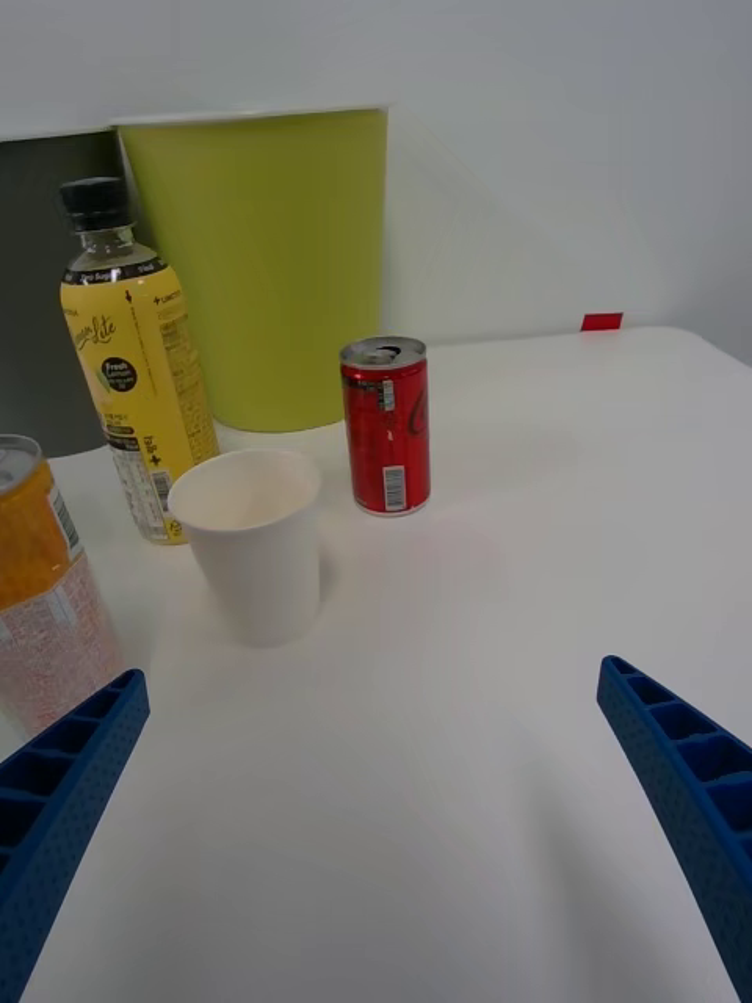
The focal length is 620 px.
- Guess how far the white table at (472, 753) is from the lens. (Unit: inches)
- 10 inches
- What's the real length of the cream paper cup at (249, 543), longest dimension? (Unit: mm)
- 97 millimetres
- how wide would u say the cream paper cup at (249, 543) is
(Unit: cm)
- 6 centimetres
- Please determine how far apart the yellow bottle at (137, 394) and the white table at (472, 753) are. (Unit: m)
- 0.25 metres
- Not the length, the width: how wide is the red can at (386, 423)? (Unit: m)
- 0.05 metres
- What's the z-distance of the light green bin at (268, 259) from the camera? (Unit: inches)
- 17 inches
